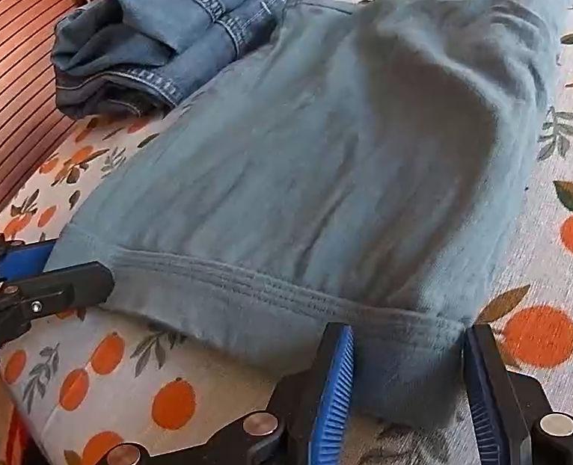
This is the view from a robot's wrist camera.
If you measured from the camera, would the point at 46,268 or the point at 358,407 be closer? point at 358,407
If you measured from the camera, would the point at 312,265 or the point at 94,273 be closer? point at 312,265
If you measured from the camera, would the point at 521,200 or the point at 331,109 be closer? point at 521,200
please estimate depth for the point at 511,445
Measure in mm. 68
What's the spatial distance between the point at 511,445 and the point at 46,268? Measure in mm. 226
